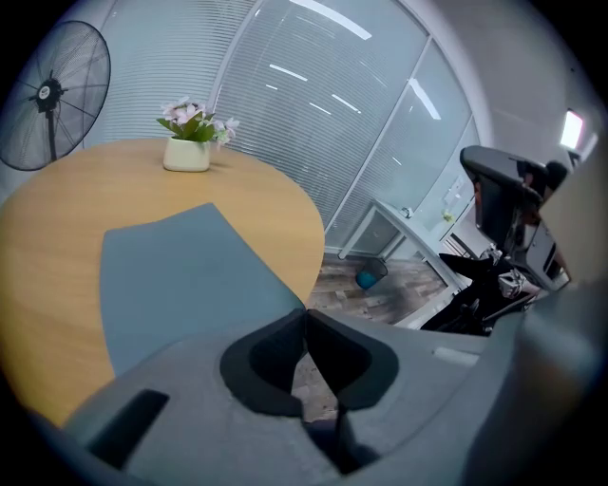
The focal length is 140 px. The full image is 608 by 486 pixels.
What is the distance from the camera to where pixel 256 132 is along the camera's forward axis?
0.703 meters

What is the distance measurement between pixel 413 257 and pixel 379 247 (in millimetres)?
1363

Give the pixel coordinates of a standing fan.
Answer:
(56, 93)

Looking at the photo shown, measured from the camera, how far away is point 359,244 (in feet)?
5.333

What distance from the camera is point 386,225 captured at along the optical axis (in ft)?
5.095

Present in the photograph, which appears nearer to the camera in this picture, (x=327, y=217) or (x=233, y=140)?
(x=233, y=140)

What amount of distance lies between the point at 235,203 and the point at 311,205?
8.99 inches

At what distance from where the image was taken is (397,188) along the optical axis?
1.248m

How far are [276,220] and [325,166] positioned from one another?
86.4cm

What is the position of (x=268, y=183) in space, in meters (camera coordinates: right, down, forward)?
(-0.111, -0.175, 0.423)

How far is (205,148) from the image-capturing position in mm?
282

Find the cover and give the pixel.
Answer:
[181,279]

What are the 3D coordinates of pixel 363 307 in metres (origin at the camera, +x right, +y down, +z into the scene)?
(0.532, 0.608, 1.161)

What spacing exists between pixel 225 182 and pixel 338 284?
4.021ft

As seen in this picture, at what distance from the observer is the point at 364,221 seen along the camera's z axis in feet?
4.479

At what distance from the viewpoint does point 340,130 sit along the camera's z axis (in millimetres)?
803

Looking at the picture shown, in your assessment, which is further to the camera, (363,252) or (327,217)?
(363,252)

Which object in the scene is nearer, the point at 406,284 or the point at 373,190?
the point at 373,190

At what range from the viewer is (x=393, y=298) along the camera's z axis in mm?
1397
